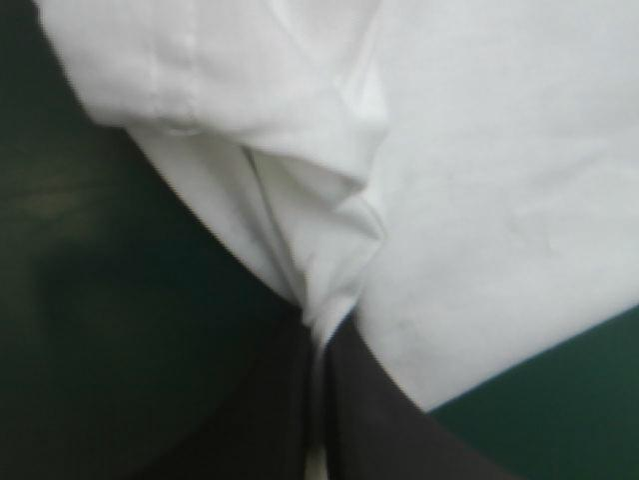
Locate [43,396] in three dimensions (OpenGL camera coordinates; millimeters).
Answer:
(-63, -42, -116)

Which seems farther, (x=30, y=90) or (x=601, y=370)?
(x=601, y=370)

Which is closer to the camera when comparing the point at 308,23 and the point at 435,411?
the point at 308,23

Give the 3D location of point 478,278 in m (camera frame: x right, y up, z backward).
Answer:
(0.039, -0.015, -0.119)

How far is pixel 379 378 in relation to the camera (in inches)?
3.36

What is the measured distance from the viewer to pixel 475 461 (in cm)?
6.2

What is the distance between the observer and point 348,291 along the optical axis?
0.358 feet

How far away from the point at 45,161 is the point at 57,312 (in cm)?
3.4

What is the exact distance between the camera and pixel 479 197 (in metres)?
0.115

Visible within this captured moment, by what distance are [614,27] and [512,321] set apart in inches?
2.76

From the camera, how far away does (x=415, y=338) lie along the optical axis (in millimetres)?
118

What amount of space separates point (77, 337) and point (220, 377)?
3.4cm

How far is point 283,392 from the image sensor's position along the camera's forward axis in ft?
0.265

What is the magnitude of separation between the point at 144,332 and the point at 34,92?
0.184ft

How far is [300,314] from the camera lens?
0.113m

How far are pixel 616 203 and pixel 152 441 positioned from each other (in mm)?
127

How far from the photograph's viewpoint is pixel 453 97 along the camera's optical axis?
0.359ft

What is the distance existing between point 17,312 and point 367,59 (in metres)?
0.094

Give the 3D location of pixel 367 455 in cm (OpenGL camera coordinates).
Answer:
(0.7, -3.0, -6.3)

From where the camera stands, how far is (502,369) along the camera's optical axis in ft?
0.408
